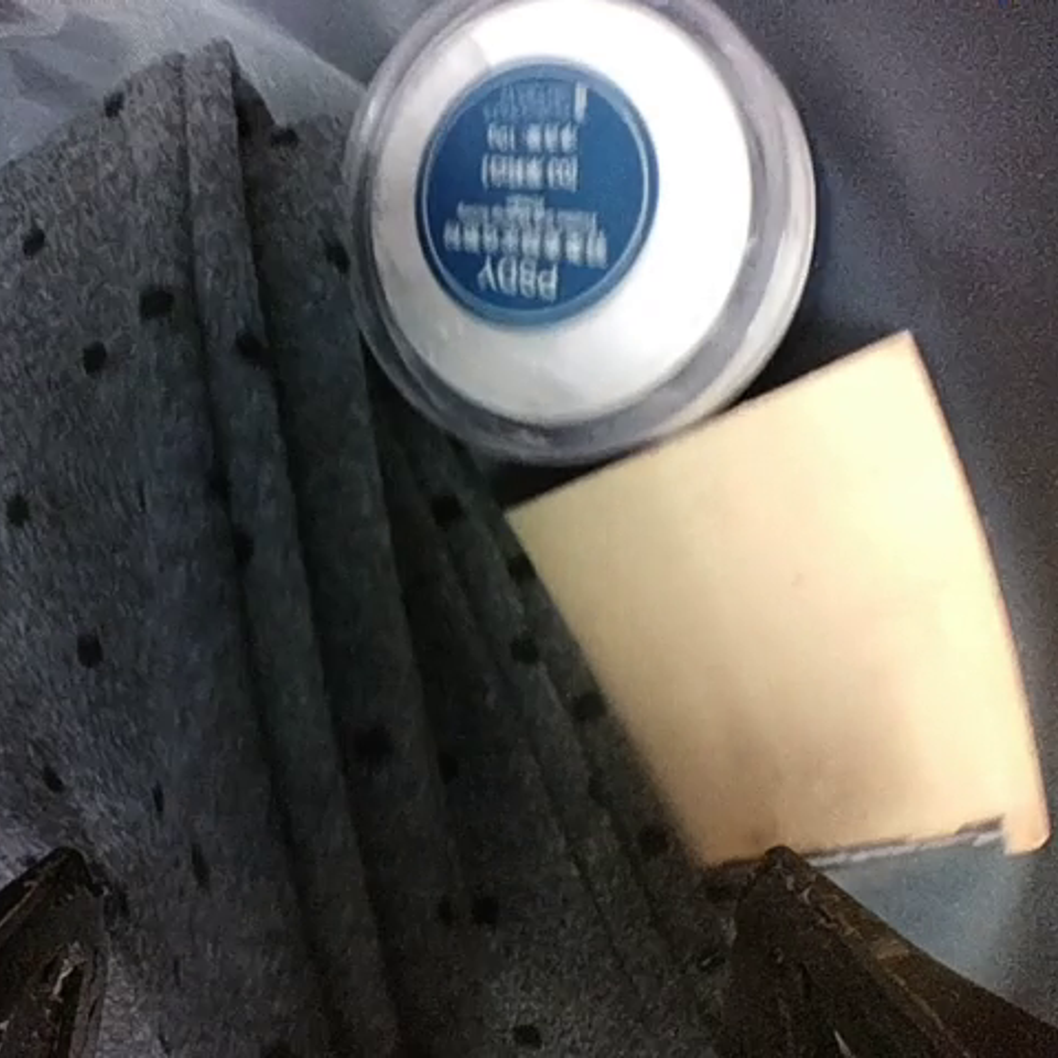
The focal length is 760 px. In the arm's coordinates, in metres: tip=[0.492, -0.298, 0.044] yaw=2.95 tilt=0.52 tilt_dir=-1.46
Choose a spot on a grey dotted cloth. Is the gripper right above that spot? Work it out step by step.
Grey dotted cloth: at (9, 627)
Going straight down, the gripper lands at: (421, 905)
Offset right in the image ≈ -0.057 m
Offset up in the image ≈ 0.038 m
Image right, in the arm's axes = (cos(yaw), sin(yaw)) = (cos(2.95), sin(2.95)) = (-0.982, 0.190)
Image up, in the arm's axes = (-sin(yaw), cos(yaw)) = (-0.190, -0.982)
Move = offset right × image right + offset up × image up = -0.057 × (-0.982, 0.190) + 0.038 × (-0.190, -0.982) = (0.049, -0.048) m
Goal = tip + move = (0.492, -0.298) + (0.049, -0.048) = (0.541, -0.346) m
Distance to move = √(0.049² + (-0.048)²) = 0.069 m
Lined up (within 0.02 m)? 0.069 ≥ 0.02, so no
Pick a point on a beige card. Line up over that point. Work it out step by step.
Beige card: at (772, 583)
Going straight down, the gripper lands at: (421, 905)
Offset right in the image ≈ 0.044 m
Offset up in the image ≈ 0.044 m
Image right, in the arm's axes = (cos(yaw), sin(yaw)) = (cos(2.95), sin(2.95)) = (-0.982, 0.190)
Image up, in the arm's axes = (-sin(yaw), cos(yaw)) = (-0.190, -0.982)
Move = offset right × image right + offset up × image up = 0.044 × (-0.982, 0.190) + 0.044 × (-0.190, -0.982) = (-0.052, -0.035) m
Goal = tip + move = (0.492, -0.298) + (-0.052, -0.035) = (0.440, -0.333) m
Distance to move = √((-0.052)² + (-0.035)²) = 0.063 m
Lined up before moving (within 0.02 m)? 0.063 ≥ 0.02, so no
